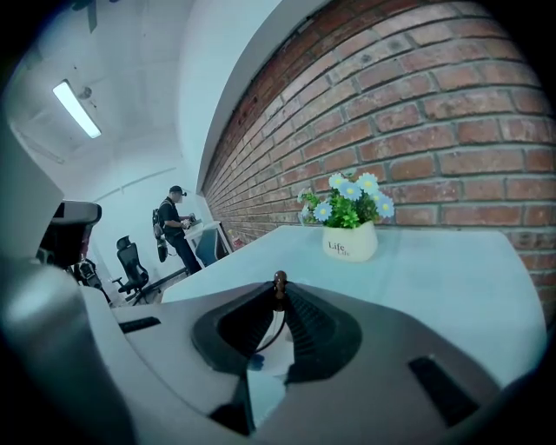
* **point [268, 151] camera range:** 22 inches
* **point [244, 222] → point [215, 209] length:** 46 inches
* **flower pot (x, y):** [350, 239]
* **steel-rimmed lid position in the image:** not in this picture
